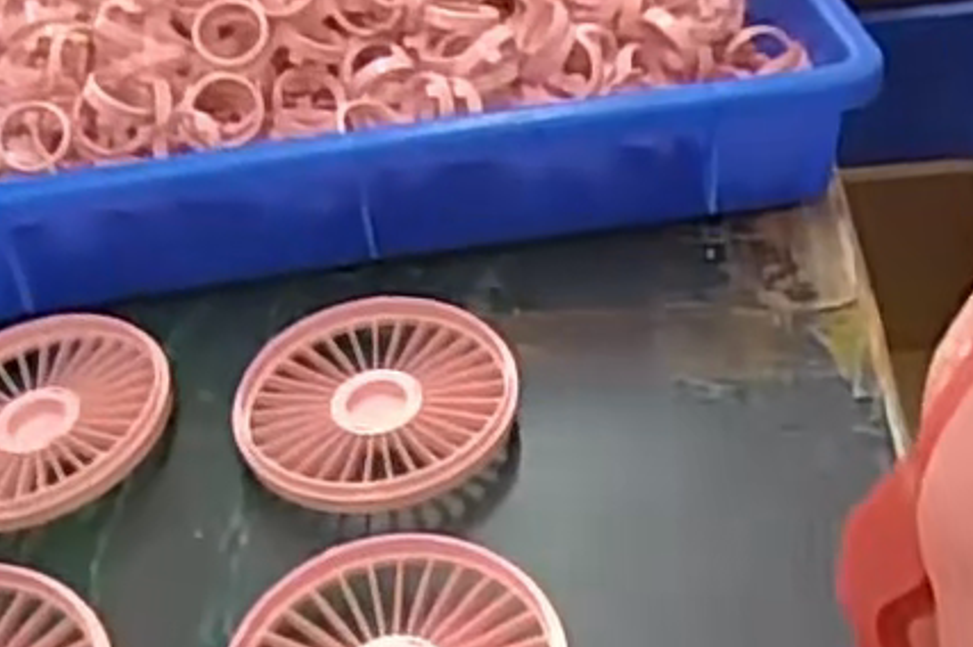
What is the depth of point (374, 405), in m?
0.427
